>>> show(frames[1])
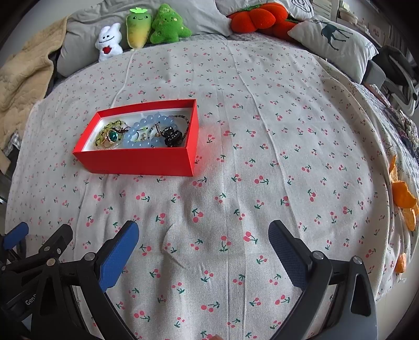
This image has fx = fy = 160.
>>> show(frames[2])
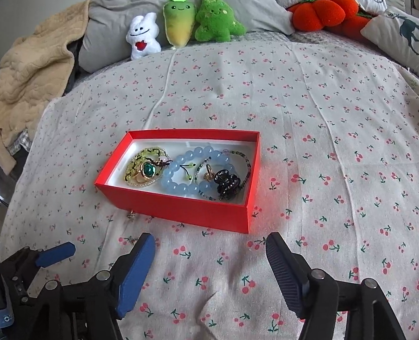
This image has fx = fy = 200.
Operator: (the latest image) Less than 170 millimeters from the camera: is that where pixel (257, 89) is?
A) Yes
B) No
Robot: B)
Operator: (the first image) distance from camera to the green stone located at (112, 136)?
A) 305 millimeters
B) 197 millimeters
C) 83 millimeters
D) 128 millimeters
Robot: B)
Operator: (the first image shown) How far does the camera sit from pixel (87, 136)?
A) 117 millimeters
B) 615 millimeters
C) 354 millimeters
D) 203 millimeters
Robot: D)
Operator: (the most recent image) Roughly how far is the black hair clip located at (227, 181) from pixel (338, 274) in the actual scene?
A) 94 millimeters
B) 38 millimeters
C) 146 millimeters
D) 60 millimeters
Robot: C)
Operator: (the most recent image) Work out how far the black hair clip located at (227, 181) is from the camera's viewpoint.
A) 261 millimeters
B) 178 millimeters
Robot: B)
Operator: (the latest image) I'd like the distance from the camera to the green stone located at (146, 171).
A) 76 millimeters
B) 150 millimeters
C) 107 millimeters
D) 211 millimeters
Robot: D)
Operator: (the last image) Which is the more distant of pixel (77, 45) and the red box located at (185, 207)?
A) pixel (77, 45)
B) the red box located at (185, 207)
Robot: A)
